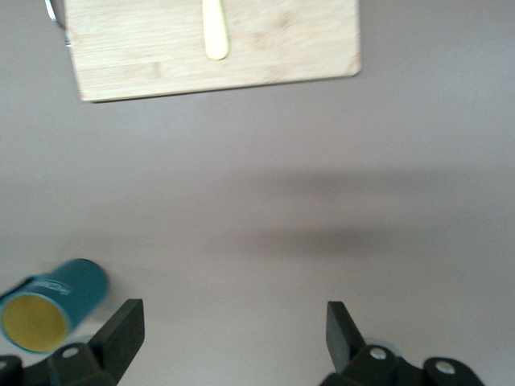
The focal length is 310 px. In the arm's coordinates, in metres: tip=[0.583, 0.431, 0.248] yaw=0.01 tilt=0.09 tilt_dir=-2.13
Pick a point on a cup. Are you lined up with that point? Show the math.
Cup: pixel (45, 307)
Going straight down, the gripper lands at: (258, 202)
Offset right in the picture ≈ -0.244 m
Offset up in the picture ≈ -0.103 m
Picture right, in the arm's axes = (cos(yaw), sin(yaw)) = (cos(0.01), sin(0.01)) = (1.000, 0.010)
Picture up, in the arm's axes = (-sin(yaw), cos(yaw)) = (-0.010, 1.000)
Move = offset right × picture right + offset up × picture up = -0.244 × (1.000, 0.010) + (-0.103) × (-0.010, 1.000) = (-0.243, -0.105) m
New position = tip + move = (0.583, 0.431) + (-0.243, -0.105) = (0.340, 0.326) m
Length of the move = √((-0.243)² + (-0.105)²) = 0.265 m
Lined up (within 0.02 m)? 0.265 ≥ 0.02, so no
